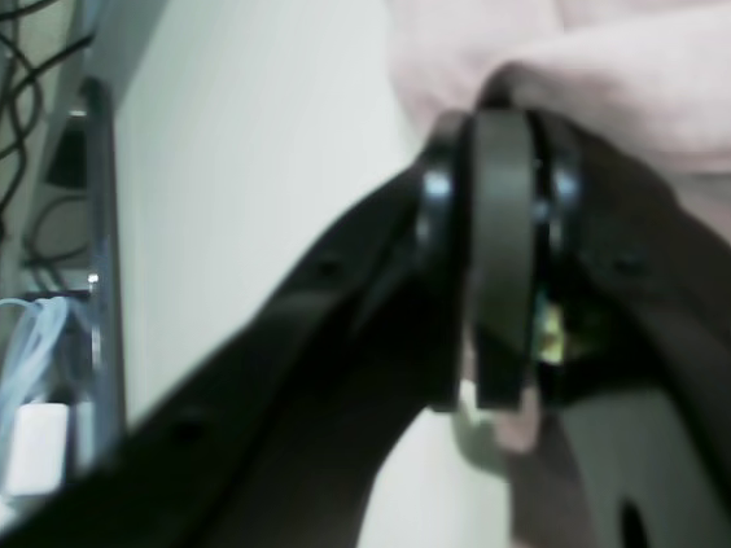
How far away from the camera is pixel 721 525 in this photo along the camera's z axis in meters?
0.057

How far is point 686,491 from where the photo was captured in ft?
0.209

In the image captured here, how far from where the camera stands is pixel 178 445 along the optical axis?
0.067 meters

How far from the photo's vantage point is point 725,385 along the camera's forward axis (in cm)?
6.4

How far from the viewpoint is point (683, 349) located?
69 mm

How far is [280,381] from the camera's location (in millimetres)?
72
